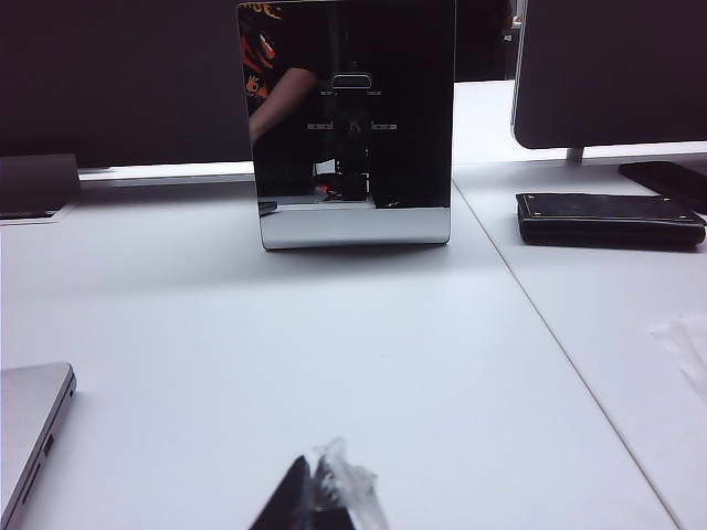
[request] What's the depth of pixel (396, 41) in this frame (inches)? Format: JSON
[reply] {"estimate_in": 17.9}
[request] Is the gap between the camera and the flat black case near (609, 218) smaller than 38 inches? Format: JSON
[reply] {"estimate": true}
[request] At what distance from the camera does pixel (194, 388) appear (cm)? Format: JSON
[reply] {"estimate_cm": 34.4}
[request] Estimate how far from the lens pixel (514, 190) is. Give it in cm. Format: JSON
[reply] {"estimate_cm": 66.6}
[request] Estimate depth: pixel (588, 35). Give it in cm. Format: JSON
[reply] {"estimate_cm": 67.7}
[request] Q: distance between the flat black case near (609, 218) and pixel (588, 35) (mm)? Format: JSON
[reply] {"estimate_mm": 310}
